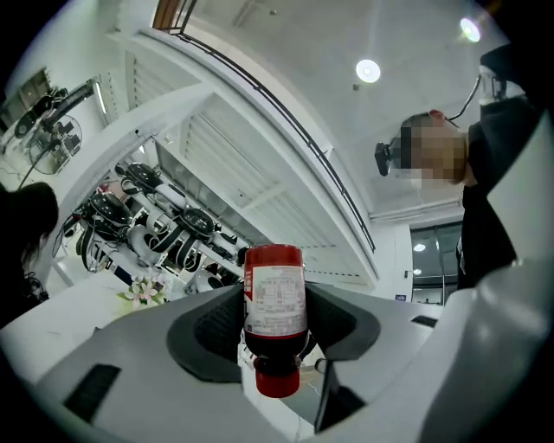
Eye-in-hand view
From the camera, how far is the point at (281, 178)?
The depth at the point at (281, 178) is 1.68 m.

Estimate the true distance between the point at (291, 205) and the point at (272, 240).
Measured point to point, the point at (291, 205) and the point at (272, 240) are 1.26 m apart.

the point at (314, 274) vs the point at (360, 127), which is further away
Ranking the point at (314, 274) and the point at (360, 127) by depth, the farther comes out as the point at (314, 274).

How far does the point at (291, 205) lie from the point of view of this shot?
The depth at the point at (291, 205) is 2.39 m.

